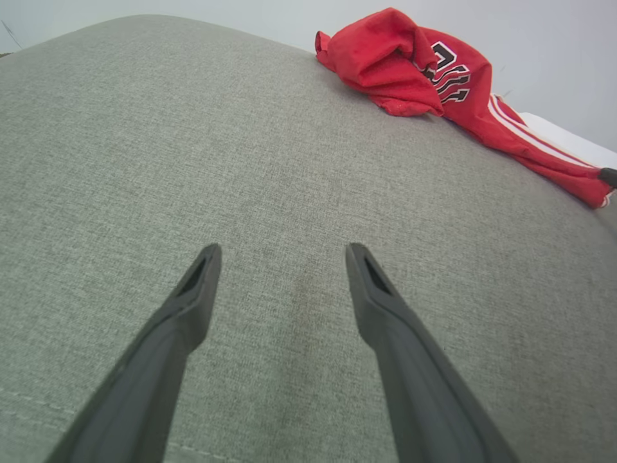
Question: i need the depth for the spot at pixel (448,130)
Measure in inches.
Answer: Maybe 11 in.

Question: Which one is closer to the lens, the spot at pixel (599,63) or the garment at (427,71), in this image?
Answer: Going with the garment at (427,71).

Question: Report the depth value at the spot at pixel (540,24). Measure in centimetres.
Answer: 48 cm from the camera.

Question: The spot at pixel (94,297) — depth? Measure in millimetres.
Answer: About 126 mm.

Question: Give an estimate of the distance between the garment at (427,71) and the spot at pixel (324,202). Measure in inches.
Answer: Estimated: 7 in.

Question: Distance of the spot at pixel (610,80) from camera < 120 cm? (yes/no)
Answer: yes

